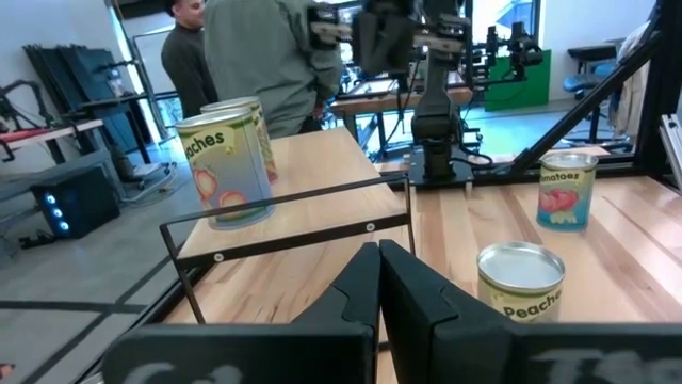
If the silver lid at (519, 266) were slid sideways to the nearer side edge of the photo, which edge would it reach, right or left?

right

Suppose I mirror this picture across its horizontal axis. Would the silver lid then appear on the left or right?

right

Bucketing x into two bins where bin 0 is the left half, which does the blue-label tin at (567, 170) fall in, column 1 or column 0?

column 1

